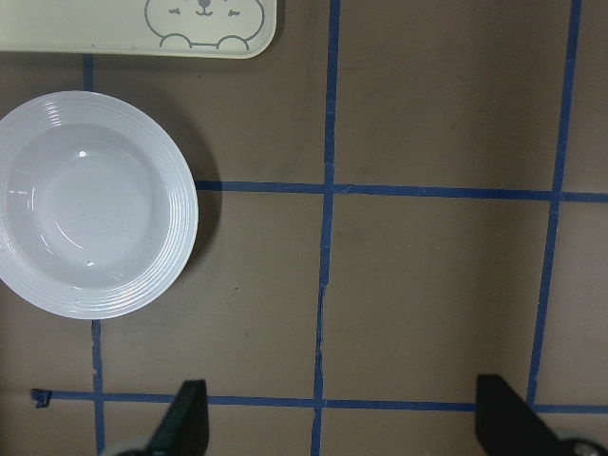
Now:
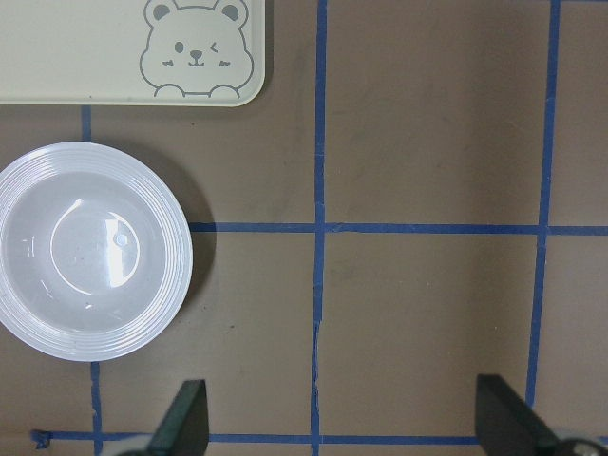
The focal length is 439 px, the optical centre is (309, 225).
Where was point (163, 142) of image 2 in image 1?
[169, 95]
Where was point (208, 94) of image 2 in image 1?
[216, 45]
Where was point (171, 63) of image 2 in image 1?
[178, 11]
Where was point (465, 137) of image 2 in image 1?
[481, 98]
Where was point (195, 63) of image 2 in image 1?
[202, 12]
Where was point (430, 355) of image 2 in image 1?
[437, 321]
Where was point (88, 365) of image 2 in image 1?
[89, 323]
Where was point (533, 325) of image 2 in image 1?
[542, 293]
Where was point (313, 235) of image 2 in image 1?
[321, 196]
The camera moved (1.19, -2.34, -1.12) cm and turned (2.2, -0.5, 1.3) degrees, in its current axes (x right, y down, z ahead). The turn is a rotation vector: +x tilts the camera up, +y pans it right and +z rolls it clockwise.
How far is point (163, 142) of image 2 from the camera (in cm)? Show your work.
Same point in image 1: (169, 95)
Lens distortion: small
Corrected for the turn = (169, 95) rotated by (-2.2, 0.5, -1.3) degrees = (172, 117)
Shift in y = 117 − 142 = -25 px
Pixels from centre = 117 − 225 = -108 px
Depth = (focal length × move down − pixels from centre × move ahead) ÷ shift = (439 × (-2.34) − (-108) × (-1.12)) ÷ (-25) = (-1027.26 − 120.96) ÷ (-25) = -1148.22 ÷ (-25) = 45.9 cm
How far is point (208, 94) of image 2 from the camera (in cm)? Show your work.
Same point in image 1: (216, 45)
Lens distortion: small
Corrected for the turn = (216, 45) rotated by (-2.2, 0.5, -1.3) degrees = (218, 67)
Shift in y = 67 − 94 = -27 px
Pixels from centre = 67 − 225 = -158 px
Depth = (focal length × move down − pixels from centre × move ahead) ÷ shift = (439 × (-2.34) − (-158) × (-1.12)) ÷ (-27) = (-1027.26 − 176.96) ÷ (-27) = -1204.22 ÷ (-27) = 44.6 cm
